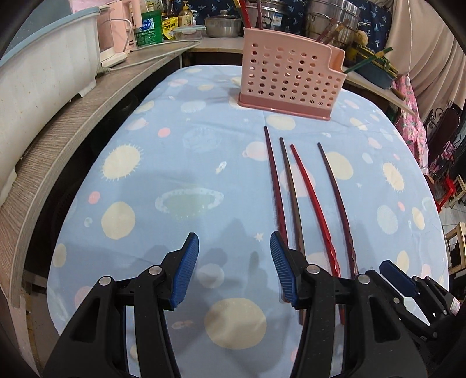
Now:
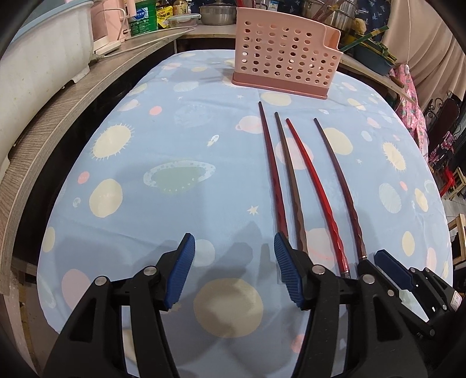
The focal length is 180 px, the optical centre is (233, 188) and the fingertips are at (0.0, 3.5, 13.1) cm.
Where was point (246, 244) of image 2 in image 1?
[251, 268]
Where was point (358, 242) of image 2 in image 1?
[352, 264]
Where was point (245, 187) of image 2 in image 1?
[252, 215]
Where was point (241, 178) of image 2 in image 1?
[248, 207]
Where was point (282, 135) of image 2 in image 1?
[286, 162]
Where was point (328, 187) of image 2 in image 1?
[328, 213]
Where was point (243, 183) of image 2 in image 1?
[250, 211]
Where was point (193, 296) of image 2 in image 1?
[202, 313]
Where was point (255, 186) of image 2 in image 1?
[260, 214]
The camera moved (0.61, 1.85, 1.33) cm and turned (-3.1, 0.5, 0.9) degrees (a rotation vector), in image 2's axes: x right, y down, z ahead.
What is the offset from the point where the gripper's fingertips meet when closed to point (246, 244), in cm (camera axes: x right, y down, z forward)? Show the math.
Same point in image 1: (251, 268)
Lens distortion: too large to triangulate
Depth by eye: about 14.4 cm
Right of the camera = (x - centre x) * depth / focal length = (246 - 233) * 14.4 / 180 = 1.0 cm
Down from the camera = (y - centre y) * depth / focal length = (244 - 188) * 14.4 / 180 = 4.5 cm
From the fingertips = (right, down, depth) - fingertips = (1.0, 4.5, 14.4) - (0.0, 3.5, 13.1) = (1.0, 1.0, 1.3) cm
Is that point where the fingertips would close? maybe
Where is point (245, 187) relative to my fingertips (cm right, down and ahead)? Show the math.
Same point in image 1: (252, 215)
Lens distortion: small
Corrected for the turn = (252, 215) rotated by (3.1, -0.5, -0.9) degrees = (251, 205)
Shift in y = 205 - 187 = 18 px
Pixels from centre = 205 - 188 = 17 px
Depth = (focal length * move down - pixels from centre * move ahead) / shift = (180 * 1.85 - 17 * 1.33) / 18 = (333 - 22.61) / 18 = 310.39 / 18 = 17.2 cm
Right of the camera = (x - centre x) * depth / focal length = (245 - 233) * 17.2 / 180 = 1.1 cm
Down from the camera = (y - centre y) * depth / focal length = (187 - 188) * 17.2 / 180 = -0.1 cm
From the fingertips = (right, down, depth) - fingertips = (1.1, -0.1, 17.2) - (0.0, 3.5, 13.1) = (1.1, -3.6, 4.1) cm
Is that point where the fingertips would close? no
